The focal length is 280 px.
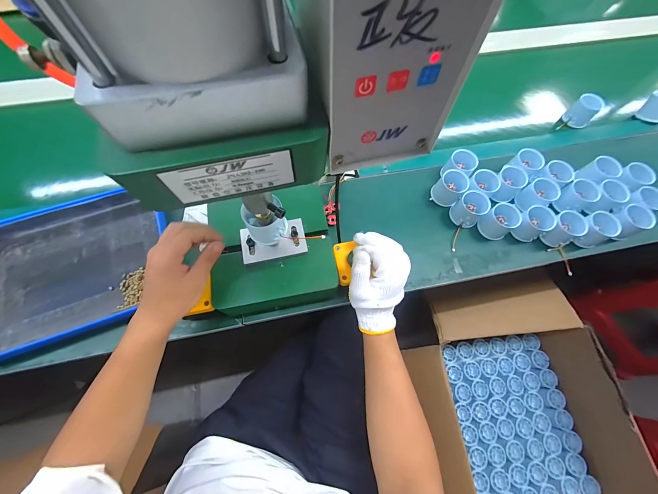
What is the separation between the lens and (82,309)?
458mm

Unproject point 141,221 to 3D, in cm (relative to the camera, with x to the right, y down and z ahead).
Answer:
(-35.4, -4.9, 52.0)

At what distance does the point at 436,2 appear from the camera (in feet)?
0.405

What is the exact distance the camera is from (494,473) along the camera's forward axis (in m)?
0.796

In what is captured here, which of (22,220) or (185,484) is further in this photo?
(22,220)

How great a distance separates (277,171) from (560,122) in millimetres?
835

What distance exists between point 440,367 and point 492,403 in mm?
320

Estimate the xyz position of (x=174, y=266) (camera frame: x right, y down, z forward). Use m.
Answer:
(-0.179, 0.022, 0.320)

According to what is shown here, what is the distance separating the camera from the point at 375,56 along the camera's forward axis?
0.458ft

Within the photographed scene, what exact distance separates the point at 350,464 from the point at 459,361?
1.965ft

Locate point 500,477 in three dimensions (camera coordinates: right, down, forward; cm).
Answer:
(49.2, 66.1, 79.4)

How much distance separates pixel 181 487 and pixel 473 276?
0.594m

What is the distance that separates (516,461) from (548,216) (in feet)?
2.515

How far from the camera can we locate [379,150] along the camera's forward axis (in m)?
0.206

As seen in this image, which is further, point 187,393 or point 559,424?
point 187,393

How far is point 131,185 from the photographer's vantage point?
0.163m

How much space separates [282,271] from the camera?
0.428 m

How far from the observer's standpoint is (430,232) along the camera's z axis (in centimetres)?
56.0

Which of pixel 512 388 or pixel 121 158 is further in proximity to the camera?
pixel 512 388

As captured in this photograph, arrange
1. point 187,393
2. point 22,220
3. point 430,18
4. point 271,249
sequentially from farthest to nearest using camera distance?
1. point 187,393
2. point 22,220
3. point 271,249
4. point 430,18

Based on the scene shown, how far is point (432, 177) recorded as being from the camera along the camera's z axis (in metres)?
0.587

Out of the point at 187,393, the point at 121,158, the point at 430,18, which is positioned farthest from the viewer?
the point at 187,393

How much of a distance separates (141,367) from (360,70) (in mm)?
407
